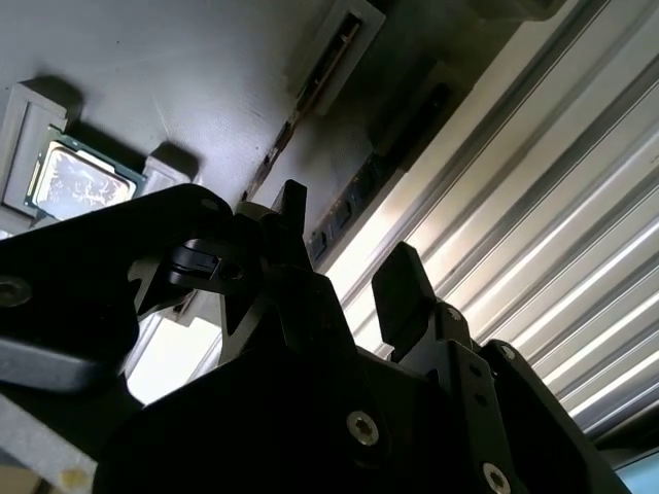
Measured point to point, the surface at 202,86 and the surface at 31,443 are 12.5 centimeters apart.
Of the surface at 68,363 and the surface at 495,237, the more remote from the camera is the surface at 495,237.
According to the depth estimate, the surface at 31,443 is 5.8 centimeters from the camera.
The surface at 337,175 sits 16.8 centimeters from the camera.
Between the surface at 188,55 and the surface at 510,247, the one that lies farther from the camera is the surface at 510,247.
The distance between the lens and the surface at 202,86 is 14.8 centimeters.
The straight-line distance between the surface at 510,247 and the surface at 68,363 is 18.4 centimeters.
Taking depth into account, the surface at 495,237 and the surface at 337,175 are 8.2 centimeters apart.
